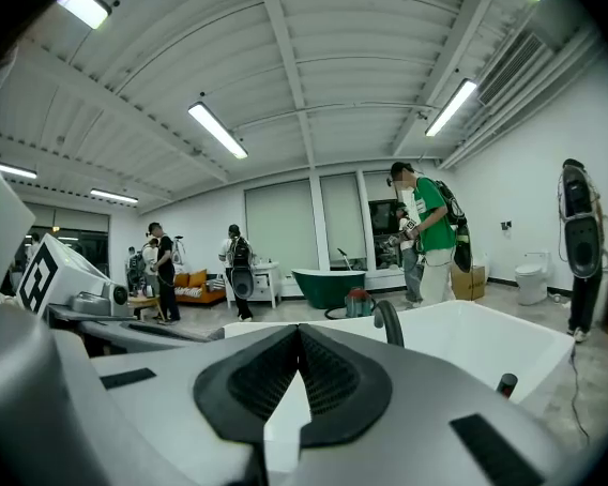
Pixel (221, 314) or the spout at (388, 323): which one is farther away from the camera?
Pixel (221, 314)
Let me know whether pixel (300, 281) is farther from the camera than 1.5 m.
Yes
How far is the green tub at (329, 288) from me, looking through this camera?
2.594 m
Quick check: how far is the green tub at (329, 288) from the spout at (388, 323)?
2.466 m
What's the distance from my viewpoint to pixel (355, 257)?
3.392 m
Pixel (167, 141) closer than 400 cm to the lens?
Yes
